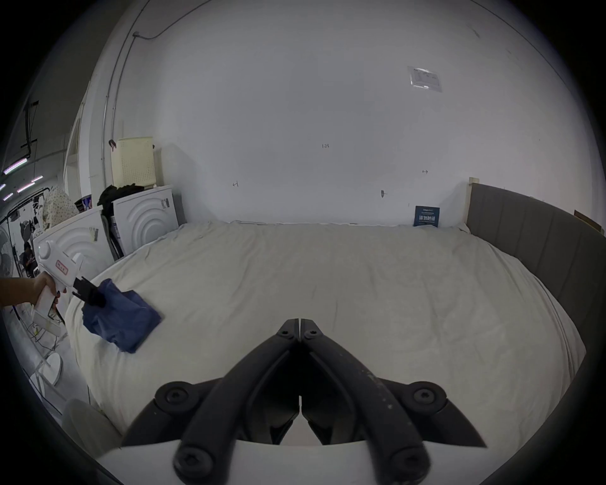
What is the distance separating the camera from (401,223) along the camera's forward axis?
3.373 ft

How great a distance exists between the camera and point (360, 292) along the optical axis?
44.0 centimetres

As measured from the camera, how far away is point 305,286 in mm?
478

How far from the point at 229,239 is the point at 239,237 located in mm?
51

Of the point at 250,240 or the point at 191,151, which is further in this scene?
the point at 191,151

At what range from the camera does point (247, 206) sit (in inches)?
48.50

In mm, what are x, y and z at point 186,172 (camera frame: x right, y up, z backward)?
(-1004, 603, -1248)

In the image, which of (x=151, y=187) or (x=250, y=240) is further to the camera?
(x=151, y=187)

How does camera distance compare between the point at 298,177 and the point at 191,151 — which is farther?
the point at 191,151

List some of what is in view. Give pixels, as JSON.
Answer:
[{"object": "grey headboard", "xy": [531, 242]}]

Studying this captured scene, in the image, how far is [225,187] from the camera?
1.22 m

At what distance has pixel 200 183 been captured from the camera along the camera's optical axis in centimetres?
125.6

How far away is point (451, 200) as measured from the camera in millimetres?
879

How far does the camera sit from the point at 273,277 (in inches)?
20.52

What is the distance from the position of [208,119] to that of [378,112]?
119.4cm

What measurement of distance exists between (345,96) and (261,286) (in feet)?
3.63

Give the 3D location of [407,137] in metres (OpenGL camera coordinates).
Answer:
(0.619, 0.624, -0.824)

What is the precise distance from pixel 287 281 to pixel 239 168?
0.98 metres
